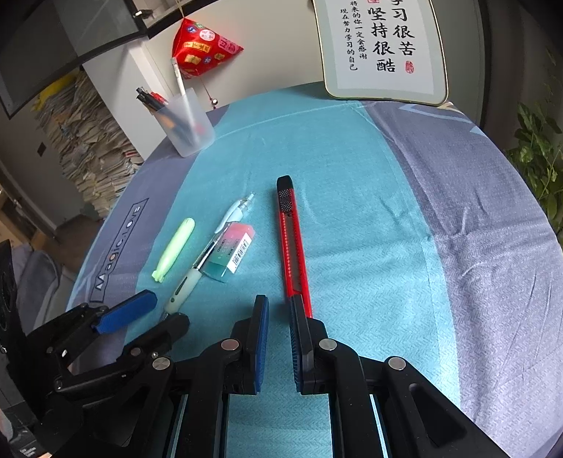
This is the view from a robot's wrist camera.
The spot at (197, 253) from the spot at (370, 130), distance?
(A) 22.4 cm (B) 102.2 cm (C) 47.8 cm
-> A
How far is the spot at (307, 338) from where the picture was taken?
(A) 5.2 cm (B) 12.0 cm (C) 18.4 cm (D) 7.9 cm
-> D
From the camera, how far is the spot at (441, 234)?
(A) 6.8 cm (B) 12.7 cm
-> B
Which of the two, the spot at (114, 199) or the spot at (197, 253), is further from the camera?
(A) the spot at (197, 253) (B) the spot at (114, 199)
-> B
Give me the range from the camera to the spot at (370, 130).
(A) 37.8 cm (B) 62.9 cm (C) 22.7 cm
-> C
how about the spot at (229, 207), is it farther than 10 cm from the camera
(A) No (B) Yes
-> B
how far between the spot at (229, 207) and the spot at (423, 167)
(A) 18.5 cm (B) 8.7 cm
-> A
